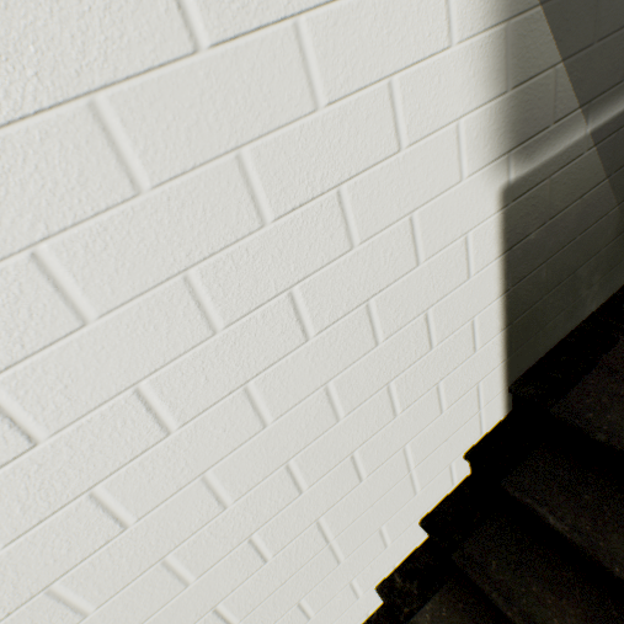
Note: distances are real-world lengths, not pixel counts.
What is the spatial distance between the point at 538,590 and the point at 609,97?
5.65 ft

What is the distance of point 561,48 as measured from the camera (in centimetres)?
116

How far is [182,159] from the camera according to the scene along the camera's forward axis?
69 cm

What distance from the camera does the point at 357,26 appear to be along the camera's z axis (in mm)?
787

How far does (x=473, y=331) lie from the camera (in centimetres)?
145

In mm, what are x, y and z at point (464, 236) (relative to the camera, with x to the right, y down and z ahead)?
(459, -230, 1227)

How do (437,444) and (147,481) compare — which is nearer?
(147,481)

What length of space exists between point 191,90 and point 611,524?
182 cm

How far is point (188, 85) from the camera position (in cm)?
65

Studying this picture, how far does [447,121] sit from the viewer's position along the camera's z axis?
1.02 m

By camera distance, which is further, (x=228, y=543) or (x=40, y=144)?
(x=228, y=543)

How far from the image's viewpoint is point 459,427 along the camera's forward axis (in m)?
1.66

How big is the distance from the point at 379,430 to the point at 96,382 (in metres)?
0.92

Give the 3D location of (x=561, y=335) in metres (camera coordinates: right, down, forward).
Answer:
(1.12, 0.10, 1.87)

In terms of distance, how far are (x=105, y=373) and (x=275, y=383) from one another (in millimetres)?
412

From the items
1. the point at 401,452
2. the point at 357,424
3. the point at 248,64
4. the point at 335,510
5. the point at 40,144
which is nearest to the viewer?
the point at 40,144

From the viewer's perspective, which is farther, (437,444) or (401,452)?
(437,444)

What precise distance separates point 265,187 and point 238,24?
284mm

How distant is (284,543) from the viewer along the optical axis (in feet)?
4.25

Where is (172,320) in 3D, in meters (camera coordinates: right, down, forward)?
(-0.29, 0.02, 0.80)

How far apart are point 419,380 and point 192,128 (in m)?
1.06

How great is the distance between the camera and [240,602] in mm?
1280

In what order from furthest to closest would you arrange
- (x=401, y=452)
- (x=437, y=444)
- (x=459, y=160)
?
(x=437, y=444) → (x=401, y=452) → (x=459, y=160)
